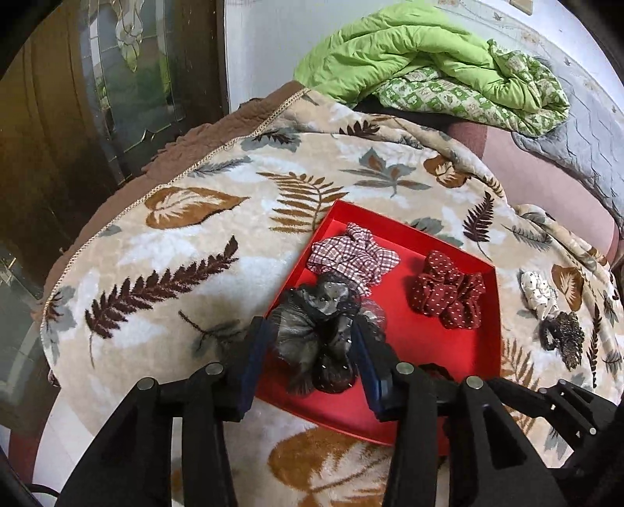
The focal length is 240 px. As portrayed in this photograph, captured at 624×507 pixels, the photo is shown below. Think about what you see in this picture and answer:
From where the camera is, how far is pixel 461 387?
0.197 feet

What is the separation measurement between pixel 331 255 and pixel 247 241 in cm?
11.0

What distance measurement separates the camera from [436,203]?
0.375 meters

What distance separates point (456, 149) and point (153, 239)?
2.002 ft

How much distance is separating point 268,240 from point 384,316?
16.3 cm

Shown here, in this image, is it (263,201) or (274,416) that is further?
(263,201)

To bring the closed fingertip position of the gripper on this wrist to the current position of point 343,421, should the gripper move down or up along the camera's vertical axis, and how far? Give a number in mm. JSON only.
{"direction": "down", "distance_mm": 100}

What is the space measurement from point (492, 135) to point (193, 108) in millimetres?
1007

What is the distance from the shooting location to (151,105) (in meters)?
0.551

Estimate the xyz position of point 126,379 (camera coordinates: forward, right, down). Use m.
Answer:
(0.163, -0.182, 0.118)

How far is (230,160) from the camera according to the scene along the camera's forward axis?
1.322 feet

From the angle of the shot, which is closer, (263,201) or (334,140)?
(263,201)

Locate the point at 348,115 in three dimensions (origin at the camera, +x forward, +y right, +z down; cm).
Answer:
(44.8, 8.3, -31.4)

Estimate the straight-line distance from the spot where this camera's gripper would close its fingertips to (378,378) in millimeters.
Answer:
64

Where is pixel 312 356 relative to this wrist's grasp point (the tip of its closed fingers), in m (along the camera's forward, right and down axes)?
(0.036, 0.002, 0.036)

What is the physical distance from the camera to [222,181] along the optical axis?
1.177ft

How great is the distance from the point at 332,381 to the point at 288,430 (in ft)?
0.204

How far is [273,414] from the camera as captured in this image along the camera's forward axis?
16.7cm

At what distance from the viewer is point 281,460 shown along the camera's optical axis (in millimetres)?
140

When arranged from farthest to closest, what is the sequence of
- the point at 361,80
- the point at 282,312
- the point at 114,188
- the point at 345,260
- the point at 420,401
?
the point at 114,188 → the point at 361,80 → the point at 345,260 → the point at 282,312 → the point at 420,401

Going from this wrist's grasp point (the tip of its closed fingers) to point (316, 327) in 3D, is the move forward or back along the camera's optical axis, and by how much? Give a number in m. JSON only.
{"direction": "forward", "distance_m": 0.047}

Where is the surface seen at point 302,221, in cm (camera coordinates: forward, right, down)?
(30.9, -1.1, -5.1)

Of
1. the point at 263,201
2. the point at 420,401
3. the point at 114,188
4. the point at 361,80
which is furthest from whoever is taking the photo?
the point at 114,188

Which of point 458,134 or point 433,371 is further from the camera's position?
point 458,134

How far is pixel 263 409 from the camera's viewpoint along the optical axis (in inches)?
6.66

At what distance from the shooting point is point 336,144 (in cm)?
44.6

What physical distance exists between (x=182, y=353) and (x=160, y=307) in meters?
0.060
